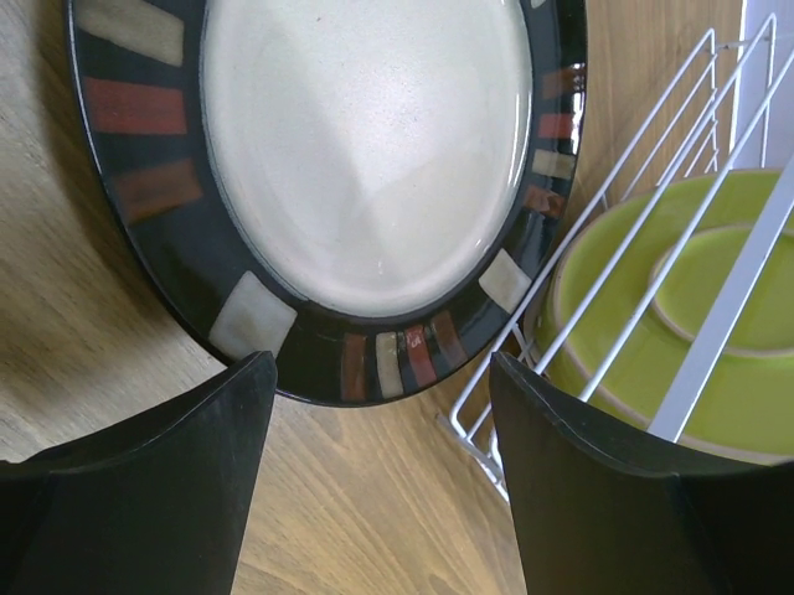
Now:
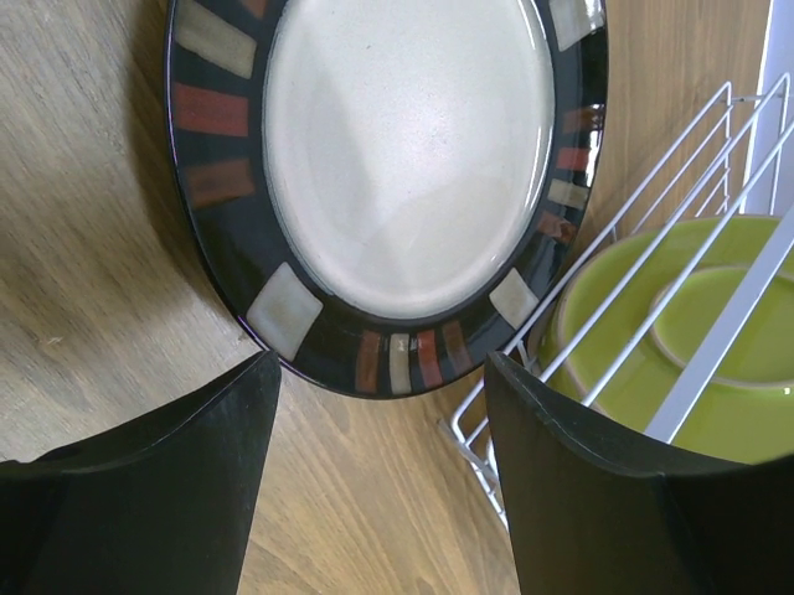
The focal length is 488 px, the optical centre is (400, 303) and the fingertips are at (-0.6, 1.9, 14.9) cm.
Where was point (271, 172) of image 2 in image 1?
[220, 172]
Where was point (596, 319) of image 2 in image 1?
[593, 294]
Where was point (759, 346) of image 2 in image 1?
[769, 309]
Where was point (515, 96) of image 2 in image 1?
[488, 61]
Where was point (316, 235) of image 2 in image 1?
[282, 237]
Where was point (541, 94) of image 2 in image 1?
[516, 58]
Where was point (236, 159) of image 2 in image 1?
[175, 161]
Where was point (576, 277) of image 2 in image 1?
[568, 251]
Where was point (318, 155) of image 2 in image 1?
[273, 147]
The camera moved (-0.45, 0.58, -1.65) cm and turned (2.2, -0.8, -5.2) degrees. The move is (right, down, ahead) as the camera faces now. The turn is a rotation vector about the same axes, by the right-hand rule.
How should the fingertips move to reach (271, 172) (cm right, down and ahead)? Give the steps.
Match in image 1: (220, 172)
Lens distortion: small
Corrected for the turn = (220, 172) rotated by (-2.2, 0.8, 5.2) degrees = (241, 177)
Parallax in x = 241 - 271 = -30 px
Pixels from centre = 241 - 400 = -159 px
Depth = (focal length * move right - pixels from centre * move ahead) / parallax = (488 * (-0.45) - (-159) * (-1.65)) / (-30) = (-219.6 - 262.35) / (-30) = -481.95 / (-30) = 16.1 cm
Right of the camera = (x - centre x) * depth / focal length = (271 - 400) * 16.1 / 488 = -4.3 cm
Down from the camera = (y - centre y) * depth / focal length = (172 - 303) * 16.1 / 488 = -4.3 cm
Offset = (right, down, depth) - fingertips = (-4.3, -4.3, 16.1) - (-0.6, 1.9, 14.9) = (-3.7, -6.2, 1.2) cm
Between the fingers? no
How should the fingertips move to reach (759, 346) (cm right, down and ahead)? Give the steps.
Match in image 1: (769, 309)
Lens distortion: small
Corrected for the turn = (769, 309) rotated by (-2.2, 0.8, 5.2) degrees = (778, 362)
Parallax in x = 778 - 759 = 19 px
Pixels from centre = 778 - 400 = 378 px
Depth = (focal length * move right - pixels from centre * move ahead) / parallax = (488 * (-0.45) - 378 * (-1.65)) / 19 = (-219.6 - (-623.7)) / 19 = 404.1 / 19 = 21.3 cm
Right of the camera: about 15.9 cm
Down from the camera: about 1.9 cm
Offset = (right, down, depth) - fingertips = (15.9, 1.9, 21.3) - (-0.6, 1.9, 14.9) = (16.5, 0.0, 6.4) cm
Between the fingers? no
